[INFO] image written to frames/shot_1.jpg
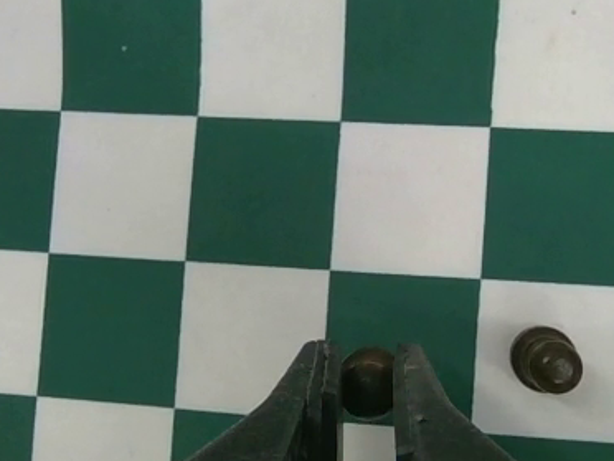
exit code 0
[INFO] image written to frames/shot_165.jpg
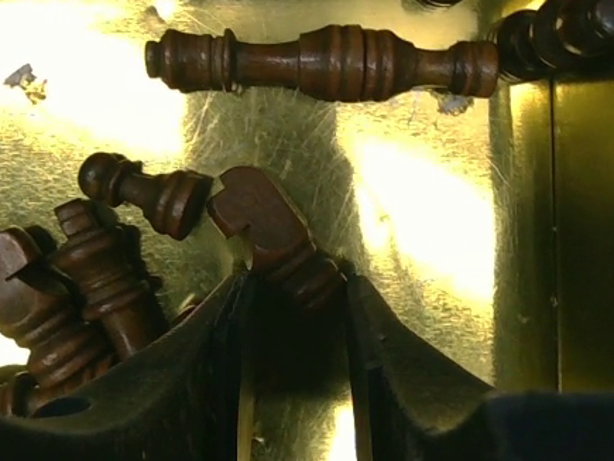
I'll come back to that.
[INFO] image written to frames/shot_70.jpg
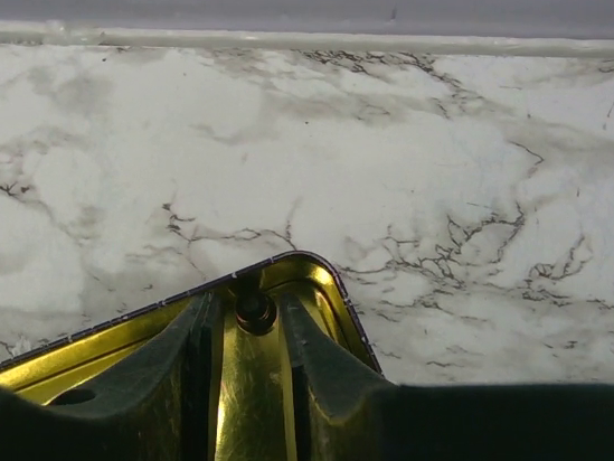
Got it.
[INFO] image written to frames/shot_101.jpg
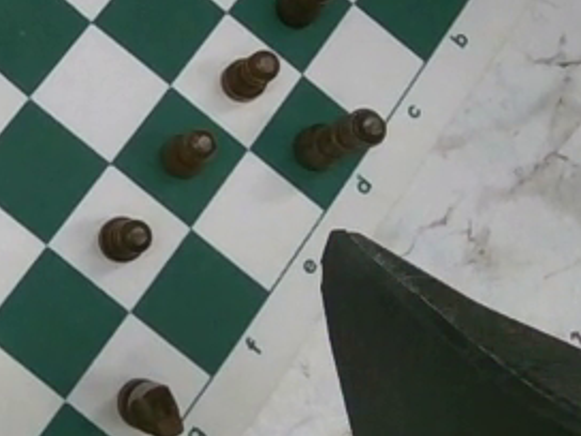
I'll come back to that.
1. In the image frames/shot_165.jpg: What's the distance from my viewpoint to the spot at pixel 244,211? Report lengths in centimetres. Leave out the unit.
14.0
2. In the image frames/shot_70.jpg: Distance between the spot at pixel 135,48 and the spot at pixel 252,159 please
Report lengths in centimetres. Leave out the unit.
8.2
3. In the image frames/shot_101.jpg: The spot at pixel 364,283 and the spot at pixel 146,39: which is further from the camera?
spot at pixel 146,39
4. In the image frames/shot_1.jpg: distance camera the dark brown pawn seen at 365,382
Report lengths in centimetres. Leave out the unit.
13.7
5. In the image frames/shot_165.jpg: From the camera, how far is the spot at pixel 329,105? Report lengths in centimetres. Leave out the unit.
15.2
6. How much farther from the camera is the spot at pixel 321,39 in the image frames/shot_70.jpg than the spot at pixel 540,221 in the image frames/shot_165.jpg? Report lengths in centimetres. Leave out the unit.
7.1
